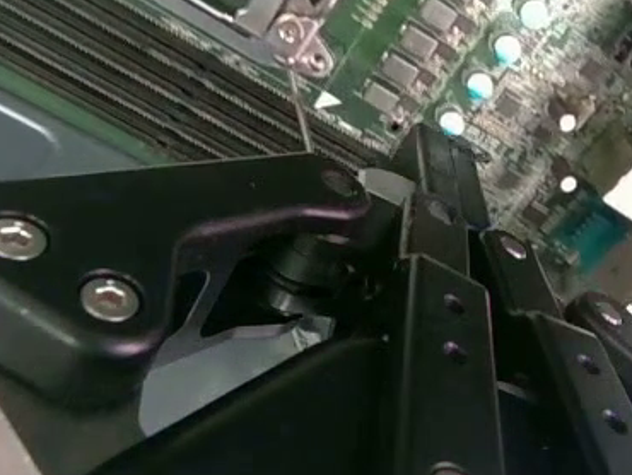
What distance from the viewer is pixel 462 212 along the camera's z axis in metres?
0.129

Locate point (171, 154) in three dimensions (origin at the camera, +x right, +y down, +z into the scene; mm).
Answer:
(-49, -28, 235)

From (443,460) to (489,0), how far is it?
0.536 ft

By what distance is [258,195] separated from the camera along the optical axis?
10.0 centimetres

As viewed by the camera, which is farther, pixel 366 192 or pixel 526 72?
pixel 526 72

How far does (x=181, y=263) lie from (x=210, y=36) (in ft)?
0.464

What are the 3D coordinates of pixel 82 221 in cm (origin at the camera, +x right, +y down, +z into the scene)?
(-2.7, -0.2, 8.1)

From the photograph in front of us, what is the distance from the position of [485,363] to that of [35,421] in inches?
1.98

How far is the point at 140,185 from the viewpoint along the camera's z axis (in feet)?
0.297

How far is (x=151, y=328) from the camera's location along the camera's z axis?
2.83 inches

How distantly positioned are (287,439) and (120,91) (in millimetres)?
178

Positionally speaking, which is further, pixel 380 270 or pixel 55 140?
pixel 55 140

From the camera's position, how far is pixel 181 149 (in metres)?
0.233

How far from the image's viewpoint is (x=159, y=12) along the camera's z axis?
8.21 inches

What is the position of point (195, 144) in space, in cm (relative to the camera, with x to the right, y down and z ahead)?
(-4.0, -3.2, 23.2)

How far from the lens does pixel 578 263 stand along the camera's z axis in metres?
0.234

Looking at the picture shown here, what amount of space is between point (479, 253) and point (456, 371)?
0.046 metres

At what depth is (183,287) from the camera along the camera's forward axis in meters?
0.095

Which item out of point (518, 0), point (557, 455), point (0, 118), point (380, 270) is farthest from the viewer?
point (0, 118)

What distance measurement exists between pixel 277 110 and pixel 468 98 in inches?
2.46

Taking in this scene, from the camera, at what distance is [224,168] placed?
10.2cm

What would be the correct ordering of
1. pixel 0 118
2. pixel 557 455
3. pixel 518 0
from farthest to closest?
1. pixel 0 118
2. pixel 518 0
3. pixel 557 455

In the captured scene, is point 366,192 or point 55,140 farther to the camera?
point 55,140
